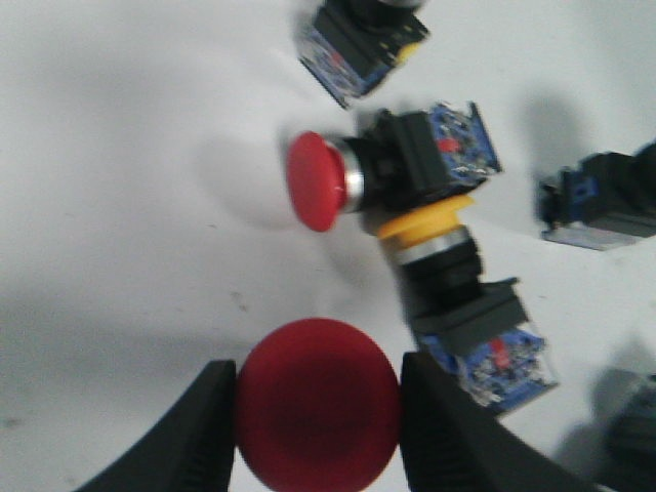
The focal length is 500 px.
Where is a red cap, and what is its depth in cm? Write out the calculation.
Pixel: (315, 166)
Opposite edges: (312, 133), (320, 231)
Apparent span = √((320 - 312)² + (231 - 133)²) = 98 px
Physical span ≈ 3.3 cm
Depth = focal length × physical span / apparent span = 500 × 3.3 / 98 = 16.8 cm
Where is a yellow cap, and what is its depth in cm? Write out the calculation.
Pixel: (436, 219)
Opposite edges: (421, 207), (432, 237)
Apparent span = √((432 - 421)² + (237 - 207)²) = 32 px
Physical span ≈ 1.1 cm
Depth = focal length × physical span / apparent span = 500 × 1.1 / 32 = 17.2 cm
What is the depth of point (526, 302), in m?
0.21
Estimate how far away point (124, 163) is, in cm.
18.6
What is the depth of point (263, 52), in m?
0.21
